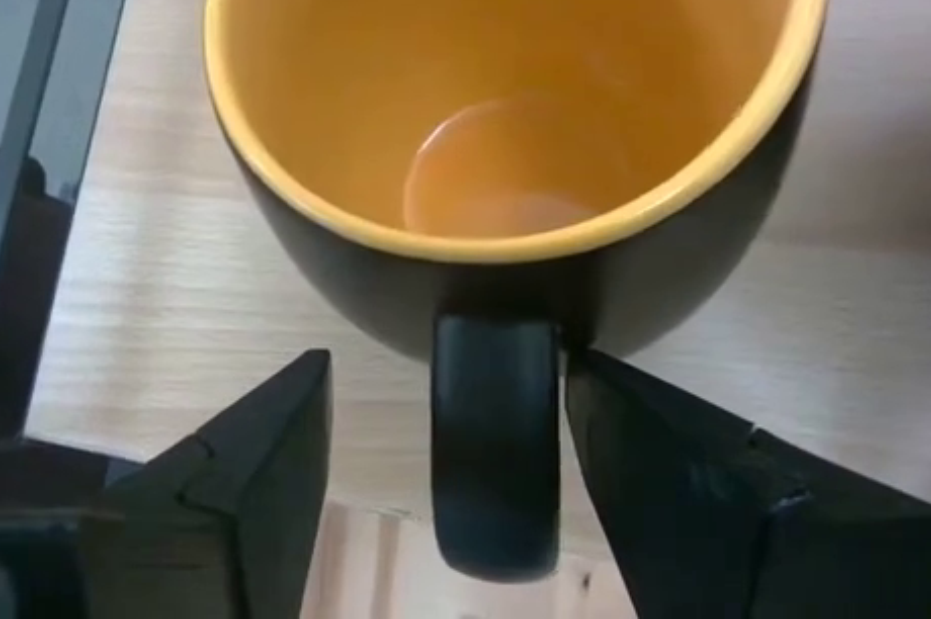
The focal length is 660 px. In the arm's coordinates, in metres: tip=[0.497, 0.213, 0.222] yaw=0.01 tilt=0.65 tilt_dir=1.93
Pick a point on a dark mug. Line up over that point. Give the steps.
Dark mug: at (517, 114)
Going straight down, the gripper lands at: (449, 367)
Gap right in the picture ≈ 0.012 m
Gap up in the picture ≈ 0.063 m
Picture right, in the arm's axes = (cos(yaw), sin(yaw)) = (cos(0.01), sin(0.01)) = (1.000, 0.010)
Picture up, in the arm's axes = (-sin(yaw), cos(yaw)) = (-0.010, 1.000)
Move = gap right * picture right + gap up * picture up = 0.012 * (1.000, 0.010) + 0.063 * (-0.010, 1.000) = (0.011, 0.063) m
Target = tip + move = (0.497, 0.213) + (0.011, 0.063) = (0.508, 0.276) m
Distance to move = sqrt(0.011^2 + 0.063^2) = 0.064 m
Lined up before the move (within 0.02 m)? 0.064 >= 0.02, so no
